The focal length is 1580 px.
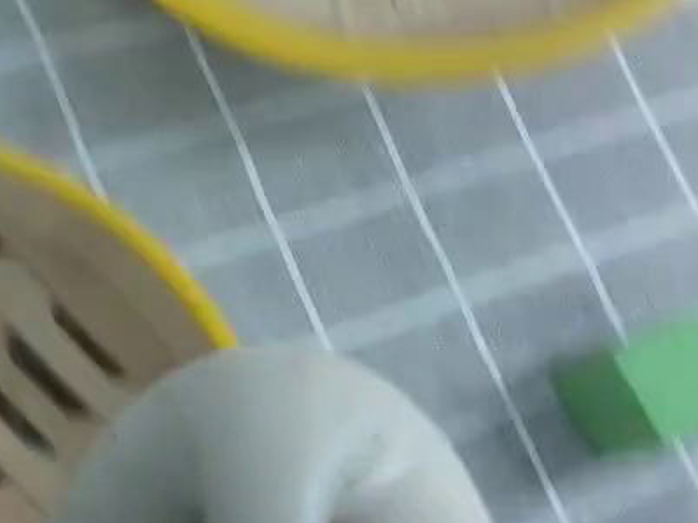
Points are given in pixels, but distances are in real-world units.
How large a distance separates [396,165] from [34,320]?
0.152 meters

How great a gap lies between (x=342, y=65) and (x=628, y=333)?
140 millimetres

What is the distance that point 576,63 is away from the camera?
0.545m

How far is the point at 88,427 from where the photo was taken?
0.395 m

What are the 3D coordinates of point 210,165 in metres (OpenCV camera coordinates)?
(-0.042, -0.029, 0.478)

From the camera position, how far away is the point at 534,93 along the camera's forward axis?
1.752 ft

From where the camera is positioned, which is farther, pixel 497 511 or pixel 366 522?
pixel 497 511

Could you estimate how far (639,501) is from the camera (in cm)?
49.9

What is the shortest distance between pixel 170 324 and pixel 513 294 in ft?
0.498

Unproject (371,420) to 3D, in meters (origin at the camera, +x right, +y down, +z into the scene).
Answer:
(0.002, 0.012, 0.122)

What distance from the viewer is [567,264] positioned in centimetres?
51.7

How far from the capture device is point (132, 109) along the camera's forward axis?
47.4cm

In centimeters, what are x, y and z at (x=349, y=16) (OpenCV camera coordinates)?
(0.0, -7.1, 45.9)

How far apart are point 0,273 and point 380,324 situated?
133 mm

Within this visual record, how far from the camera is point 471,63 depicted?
450 mm

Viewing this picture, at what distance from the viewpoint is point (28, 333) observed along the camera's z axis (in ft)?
1.293

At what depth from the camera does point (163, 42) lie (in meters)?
0.486

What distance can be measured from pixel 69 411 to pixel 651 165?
0.235 meters

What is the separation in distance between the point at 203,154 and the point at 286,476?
37.4 cm
